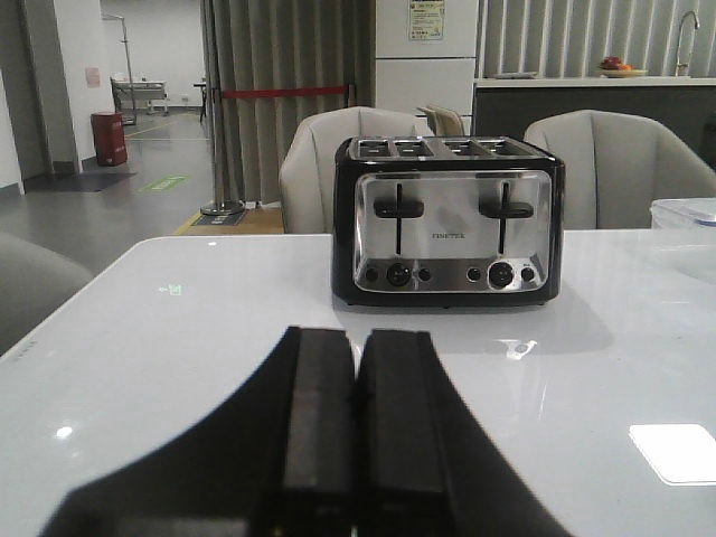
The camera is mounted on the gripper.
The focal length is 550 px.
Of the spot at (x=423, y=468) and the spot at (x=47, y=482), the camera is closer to the spot at (x=423, y=468).
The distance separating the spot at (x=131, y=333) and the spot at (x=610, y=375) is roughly 0.49 metres.
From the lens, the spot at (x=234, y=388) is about 0.49 metres away.
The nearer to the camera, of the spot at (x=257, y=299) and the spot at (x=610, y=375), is the spot at (x=610, y=375).
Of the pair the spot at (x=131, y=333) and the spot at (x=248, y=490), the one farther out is the spot at (x=131, y=333).
